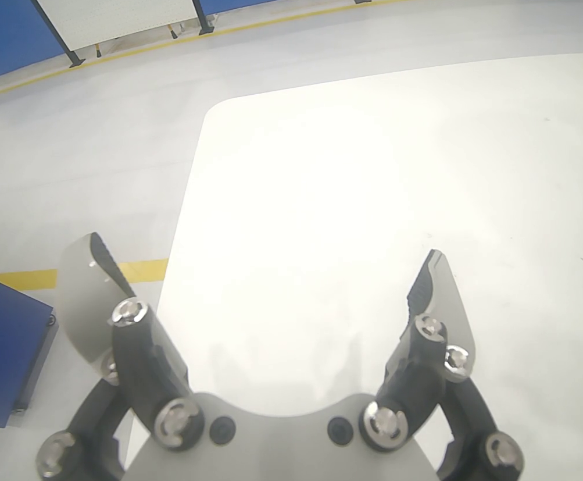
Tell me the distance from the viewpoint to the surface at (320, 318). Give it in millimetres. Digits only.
272
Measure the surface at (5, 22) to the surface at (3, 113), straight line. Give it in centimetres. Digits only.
95.5
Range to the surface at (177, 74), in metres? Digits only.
2.218
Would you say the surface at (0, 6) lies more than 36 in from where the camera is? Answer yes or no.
Yes.
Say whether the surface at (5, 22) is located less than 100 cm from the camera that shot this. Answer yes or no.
No.
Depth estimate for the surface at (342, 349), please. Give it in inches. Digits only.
10.0
